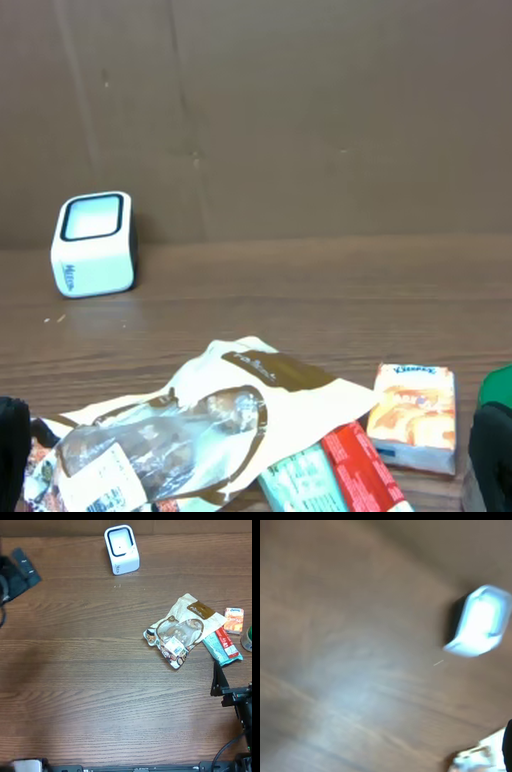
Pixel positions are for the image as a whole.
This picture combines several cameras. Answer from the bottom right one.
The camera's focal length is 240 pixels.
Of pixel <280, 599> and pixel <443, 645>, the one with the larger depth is pixel <443, 645>.
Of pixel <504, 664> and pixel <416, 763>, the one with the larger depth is pixel <504, 664>.
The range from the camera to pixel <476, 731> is 52.0 centimeters.
